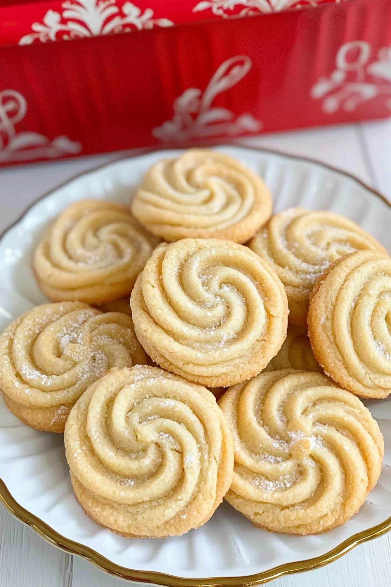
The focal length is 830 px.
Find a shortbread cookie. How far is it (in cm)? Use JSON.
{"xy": [149, 453], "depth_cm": 26.2}
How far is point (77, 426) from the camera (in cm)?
26.6
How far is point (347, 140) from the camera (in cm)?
37.7
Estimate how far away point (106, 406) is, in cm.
26.9
